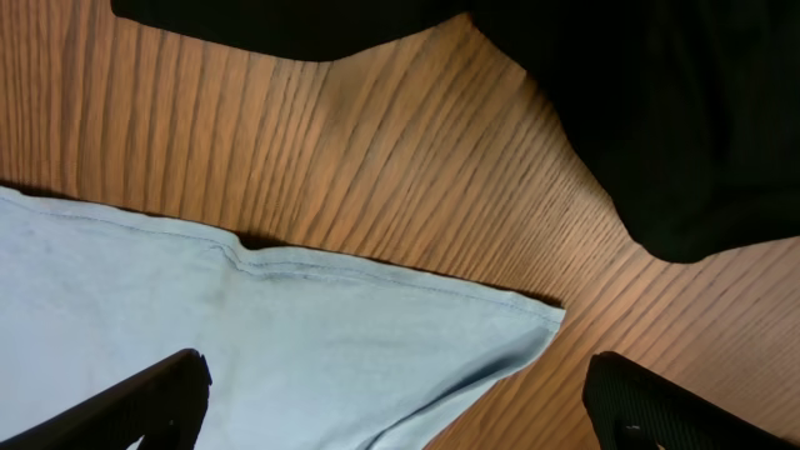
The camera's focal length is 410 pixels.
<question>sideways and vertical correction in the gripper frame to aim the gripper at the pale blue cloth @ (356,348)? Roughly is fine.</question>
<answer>left 3 cm / down 10 cm</answer>
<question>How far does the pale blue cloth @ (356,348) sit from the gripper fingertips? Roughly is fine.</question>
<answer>roughly 16 cm</answer>
